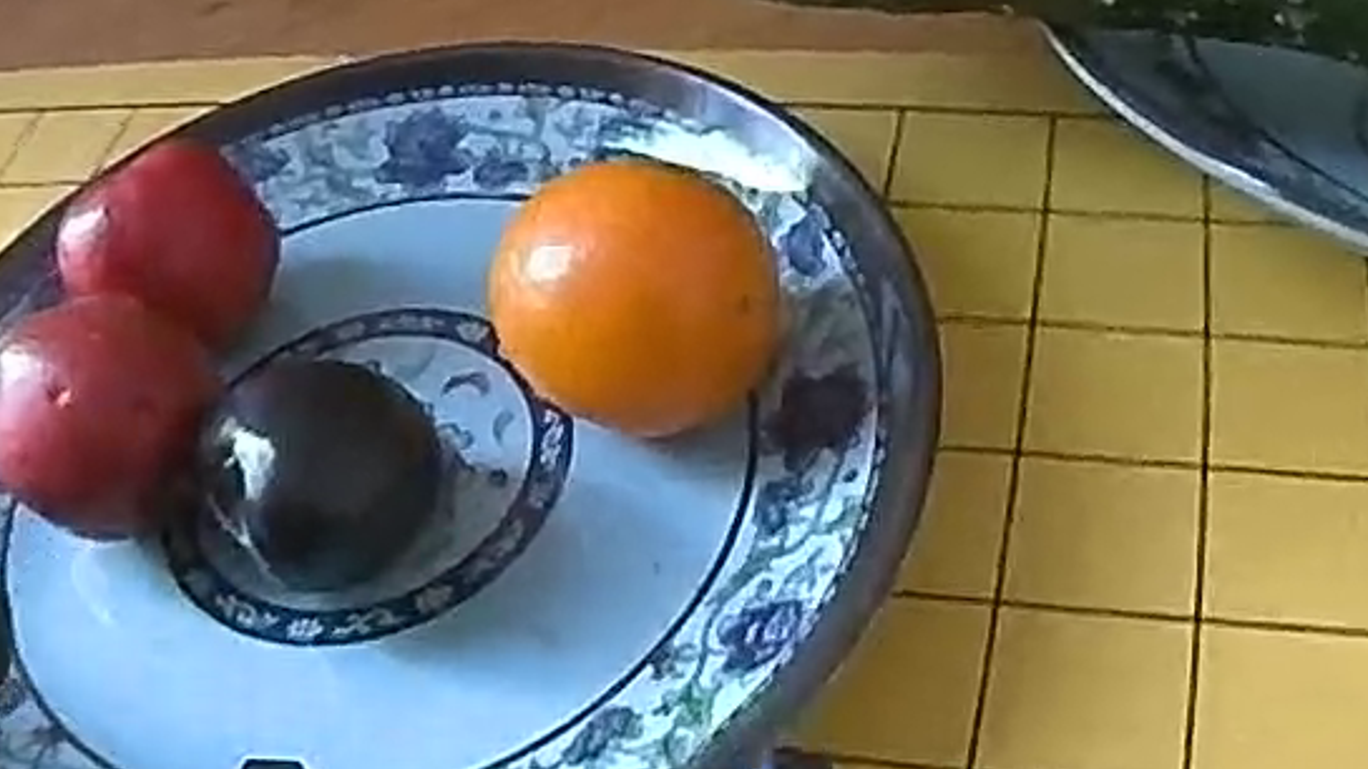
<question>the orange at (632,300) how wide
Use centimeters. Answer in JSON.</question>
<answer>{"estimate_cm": 3.5}</answer>
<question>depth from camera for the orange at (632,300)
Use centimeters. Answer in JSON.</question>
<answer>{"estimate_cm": 17.4}</answer>
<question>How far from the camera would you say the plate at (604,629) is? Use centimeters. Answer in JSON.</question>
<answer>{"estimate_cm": 17.6}</answer>
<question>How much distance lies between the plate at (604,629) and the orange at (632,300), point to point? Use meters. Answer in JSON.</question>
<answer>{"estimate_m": 0.038}</answer>
